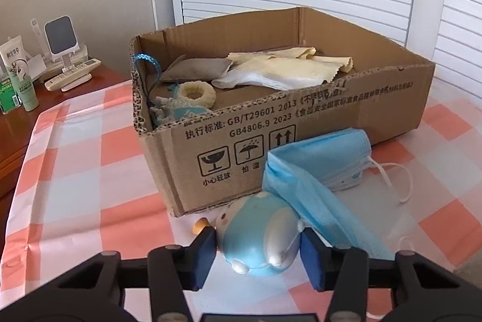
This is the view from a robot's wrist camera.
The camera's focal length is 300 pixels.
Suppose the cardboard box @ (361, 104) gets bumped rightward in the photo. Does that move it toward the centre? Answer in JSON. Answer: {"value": "no"}
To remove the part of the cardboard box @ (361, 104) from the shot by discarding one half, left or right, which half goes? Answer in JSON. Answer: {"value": "right"}
